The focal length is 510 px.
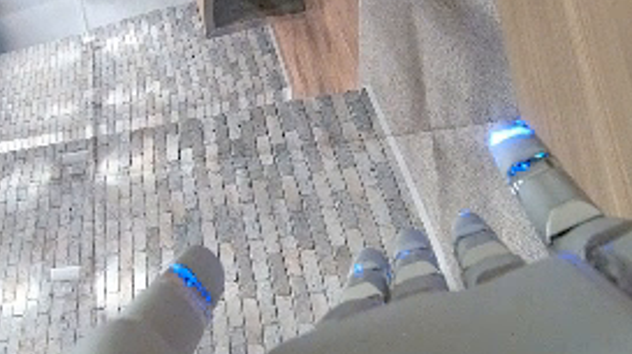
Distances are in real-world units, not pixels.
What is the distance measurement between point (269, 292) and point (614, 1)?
40.0cm

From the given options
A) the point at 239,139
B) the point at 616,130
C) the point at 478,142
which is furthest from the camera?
the point at 239,139

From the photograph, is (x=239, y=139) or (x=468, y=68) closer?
(x=468, y=68)

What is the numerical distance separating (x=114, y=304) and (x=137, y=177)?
0.455 ft

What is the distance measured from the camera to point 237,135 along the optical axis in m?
0.580

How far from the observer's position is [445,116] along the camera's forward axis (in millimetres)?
532

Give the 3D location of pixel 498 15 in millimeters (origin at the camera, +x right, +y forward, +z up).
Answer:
(174, 506, 144)

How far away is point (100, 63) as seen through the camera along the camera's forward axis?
634 millimetres

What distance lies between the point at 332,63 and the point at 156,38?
0.224 metres

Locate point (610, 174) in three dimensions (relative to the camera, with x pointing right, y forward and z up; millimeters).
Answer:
(168, 310, 2)

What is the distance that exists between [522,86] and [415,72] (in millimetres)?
113

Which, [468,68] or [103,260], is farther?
[103,260]

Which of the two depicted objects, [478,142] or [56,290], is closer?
[478,142]

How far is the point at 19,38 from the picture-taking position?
667 mm

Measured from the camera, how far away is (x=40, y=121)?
64.3 cm

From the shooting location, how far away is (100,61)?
634mm

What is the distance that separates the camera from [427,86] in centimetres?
54.0

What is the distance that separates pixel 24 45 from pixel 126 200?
0.860ft

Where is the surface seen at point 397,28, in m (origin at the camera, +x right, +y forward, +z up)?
(0.085, 0.557, 0.147)

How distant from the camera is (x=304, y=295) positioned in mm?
545

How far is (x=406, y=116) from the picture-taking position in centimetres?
54.2

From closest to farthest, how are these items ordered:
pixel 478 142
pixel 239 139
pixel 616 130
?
pixel 616 130 → pixel 478 142 → pixel 239 139

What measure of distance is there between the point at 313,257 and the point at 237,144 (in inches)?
5.74
